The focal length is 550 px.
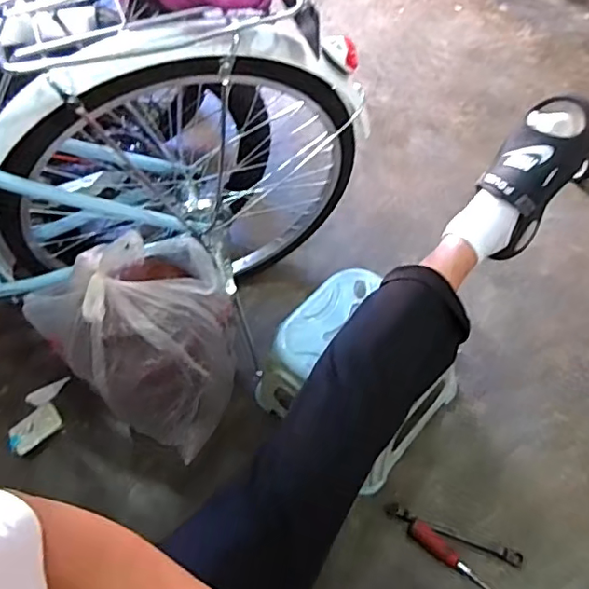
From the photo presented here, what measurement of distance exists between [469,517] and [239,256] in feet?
2.112

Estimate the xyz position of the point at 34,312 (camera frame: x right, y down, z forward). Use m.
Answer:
(-0.361, 0.025, 0.763)

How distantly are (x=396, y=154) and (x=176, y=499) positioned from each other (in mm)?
919

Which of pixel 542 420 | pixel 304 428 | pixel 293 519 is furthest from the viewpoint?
pixel 542 420

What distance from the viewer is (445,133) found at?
1.372m

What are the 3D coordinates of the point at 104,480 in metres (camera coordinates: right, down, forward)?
(-0.331, 0.324, 0.953)

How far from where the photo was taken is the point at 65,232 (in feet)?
3.089

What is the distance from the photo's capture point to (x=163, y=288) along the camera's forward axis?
0.768 metres

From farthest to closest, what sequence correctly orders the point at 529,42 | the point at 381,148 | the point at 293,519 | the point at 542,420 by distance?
the point at 529,42, the point at 381,148, the point at 542,420, the point at 293,519

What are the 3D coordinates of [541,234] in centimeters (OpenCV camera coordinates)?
(52.2, -12.7, 117.7)

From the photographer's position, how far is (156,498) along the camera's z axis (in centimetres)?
94.2

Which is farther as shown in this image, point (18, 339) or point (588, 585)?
point (18, 339)

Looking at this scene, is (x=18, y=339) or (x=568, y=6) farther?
(x=568, y=6)

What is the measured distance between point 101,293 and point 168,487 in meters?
0.426

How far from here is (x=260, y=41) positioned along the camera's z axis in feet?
2.192

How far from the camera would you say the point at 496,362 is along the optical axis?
1034 mm

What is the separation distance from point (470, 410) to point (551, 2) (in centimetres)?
129.6

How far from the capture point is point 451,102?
1428 mm

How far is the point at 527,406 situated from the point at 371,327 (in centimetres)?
43.2

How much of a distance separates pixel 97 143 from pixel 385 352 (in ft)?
1.552

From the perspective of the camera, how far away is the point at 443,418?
98.0 cm

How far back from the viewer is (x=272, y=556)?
55.5 centimetres
